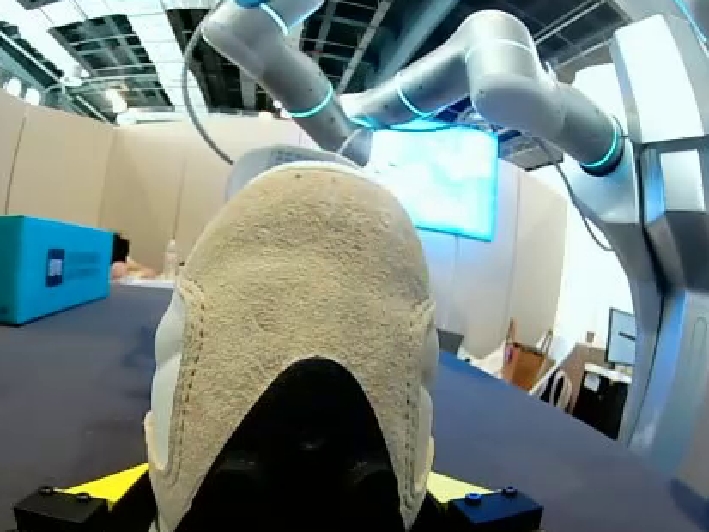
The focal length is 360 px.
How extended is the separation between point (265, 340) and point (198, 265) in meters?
0.03

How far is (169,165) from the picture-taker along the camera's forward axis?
91.23 inches

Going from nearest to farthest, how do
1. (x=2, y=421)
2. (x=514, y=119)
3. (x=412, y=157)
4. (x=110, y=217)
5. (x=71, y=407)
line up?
1. (x=2, y=421)
2. (x=71, y=407)
3. (x=514, y=119)
4. (x=412, y=157)
5. (x=110, y=217)

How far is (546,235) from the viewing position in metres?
2.65

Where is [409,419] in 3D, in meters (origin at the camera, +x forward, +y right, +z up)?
(0.078, 0.014, -0.035)

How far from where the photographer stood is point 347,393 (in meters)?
0.07

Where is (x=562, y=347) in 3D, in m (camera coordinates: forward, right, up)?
(1.561, 1.048, -0.340)

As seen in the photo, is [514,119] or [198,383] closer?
[198,383]

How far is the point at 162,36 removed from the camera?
11.074ft

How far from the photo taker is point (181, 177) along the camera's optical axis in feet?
7.62

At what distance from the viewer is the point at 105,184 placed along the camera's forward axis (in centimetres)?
228.4

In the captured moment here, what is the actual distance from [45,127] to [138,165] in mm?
806

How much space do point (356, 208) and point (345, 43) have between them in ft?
18.16

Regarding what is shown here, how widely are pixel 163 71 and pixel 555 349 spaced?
5.37 metres

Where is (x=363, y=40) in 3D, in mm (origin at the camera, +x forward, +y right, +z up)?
(4332, 280, 3130)

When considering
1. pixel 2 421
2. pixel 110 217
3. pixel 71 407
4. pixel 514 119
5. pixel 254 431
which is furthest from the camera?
pixel 110 217

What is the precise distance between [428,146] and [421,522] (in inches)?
83.64

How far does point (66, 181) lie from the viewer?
6.426 ft

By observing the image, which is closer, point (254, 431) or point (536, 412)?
point (254, 431)

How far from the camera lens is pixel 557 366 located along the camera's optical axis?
1468 millimetres

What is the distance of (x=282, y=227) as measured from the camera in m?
0.08

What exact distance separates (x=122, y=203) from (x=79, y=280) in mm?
2240

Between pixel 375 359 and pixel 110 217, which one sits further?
pixel 110 217
